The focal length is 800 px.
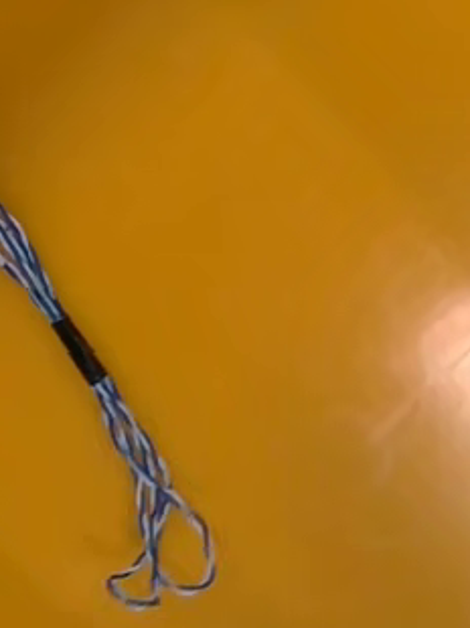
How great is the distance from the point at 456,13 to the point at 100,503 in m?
0.161

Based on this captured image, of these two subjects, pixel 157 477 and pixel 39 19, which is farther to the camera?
pixel 157 477

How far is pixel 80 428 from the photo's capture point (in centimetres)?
21.5

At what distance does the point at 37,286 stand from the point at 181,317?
3.8cm

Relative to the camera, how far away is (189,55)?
0.644ft

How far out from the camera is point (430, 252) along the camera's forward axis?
8.48 inches

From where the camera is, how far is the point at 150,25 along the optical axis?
0.194m

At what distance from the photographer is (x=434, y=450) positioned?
0.229m

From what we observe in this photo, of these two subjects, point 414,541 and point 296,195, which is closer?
point 296,195

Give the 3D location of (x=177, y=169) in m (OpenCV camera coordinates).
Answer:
(-0.015, -0.037, 0.202)

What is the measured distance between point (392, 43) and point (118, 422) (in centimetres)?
12.2

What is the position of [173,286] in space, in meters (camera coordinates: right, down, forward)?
(-0.016, -0.007, 0.209)

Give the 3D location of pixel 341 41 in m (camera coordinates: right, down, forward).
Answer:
(0.027, -0.069, 0.200)

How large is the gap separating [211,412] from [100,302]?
4.2 cm

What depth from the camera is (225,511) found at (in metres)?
0.226

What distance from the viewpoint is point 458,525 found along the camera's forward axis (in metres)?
0.235

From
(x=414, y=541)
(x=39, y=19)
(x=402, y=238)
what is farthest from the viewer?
(x=414, y=541)

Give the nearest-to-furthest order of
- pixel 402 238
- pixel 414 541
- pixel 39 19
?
pixel 39 19, pixel 402 238, pixel 414 541

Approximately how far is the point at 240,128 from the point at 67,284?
59 mm

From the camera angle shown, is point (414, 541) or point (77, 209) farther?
point (414, 541)

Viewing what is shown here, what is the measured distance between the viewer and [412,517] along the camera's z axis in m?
0.233

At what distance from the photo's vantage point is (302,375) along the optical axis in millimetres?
219
